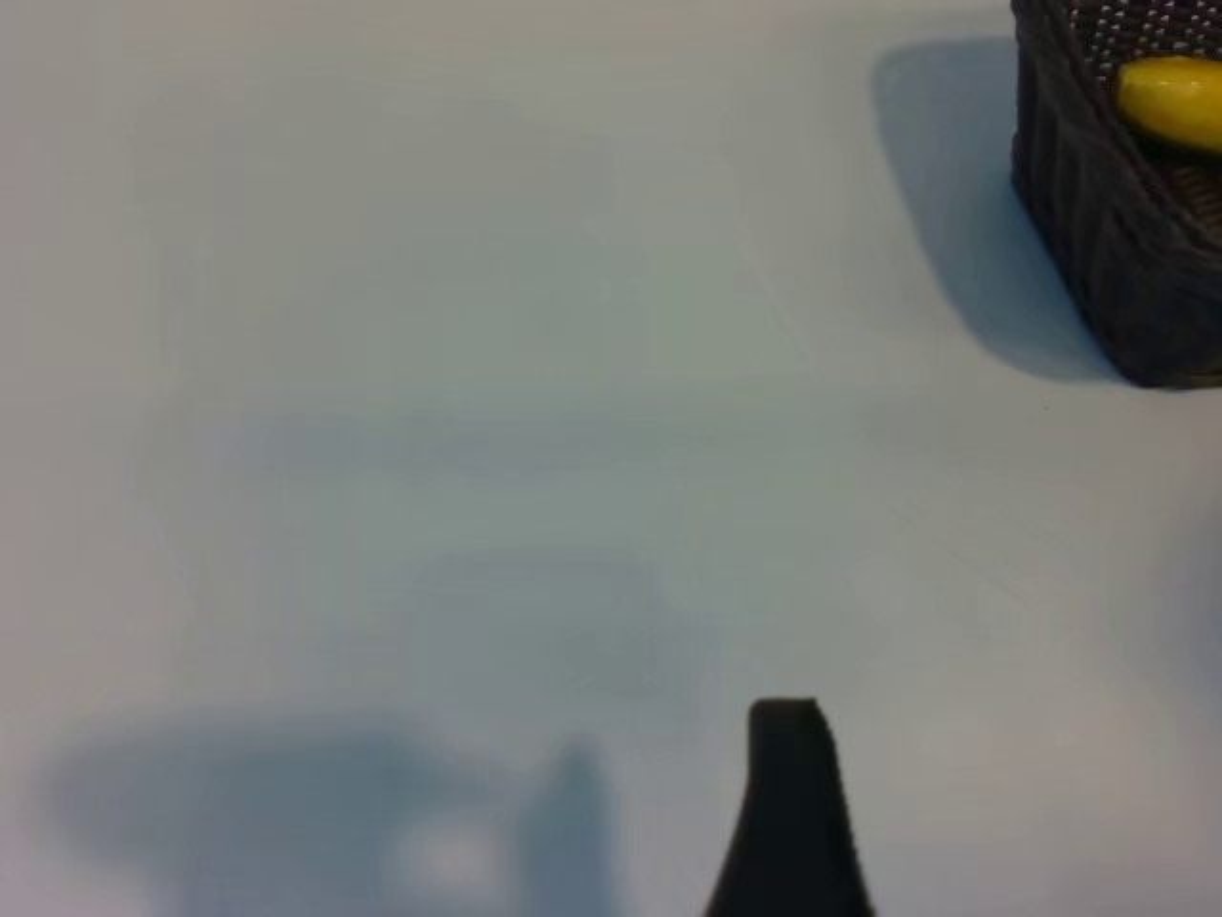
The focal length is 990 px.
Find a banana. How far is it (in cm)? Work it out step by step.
Pixel: (1173, 98)
Edge pixels: (1169, 56), (1169, 142)
Size in pixels = 142 − 56 = 86 px
True size ≈ 3.3 cm
Depth = focal length × true size / size in pixels = 990 × 3.3 / 86 = 38.0 cm
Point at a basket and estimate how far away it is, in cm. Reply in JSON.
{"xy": [1108, 249], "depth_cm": 33.3}
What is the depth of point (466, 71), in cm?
42.3
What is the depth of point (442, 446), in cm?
32.5
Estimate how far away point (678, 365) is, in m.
0.349
